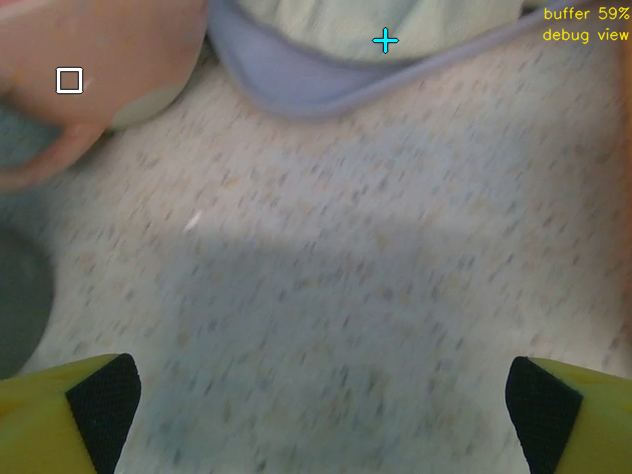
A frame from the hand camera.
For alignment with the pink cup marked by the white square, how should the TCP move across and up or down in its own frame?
3.5 inches left and 2.4 inches up
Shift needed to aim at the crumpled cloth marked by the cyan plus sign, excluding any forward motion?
1.1 inches right and 2.9 inches up
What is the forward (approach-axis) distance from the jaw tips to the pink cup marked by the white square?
2.9 inches
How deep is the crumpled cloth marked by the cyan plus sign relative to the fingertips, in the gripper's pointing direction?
4.8 inches
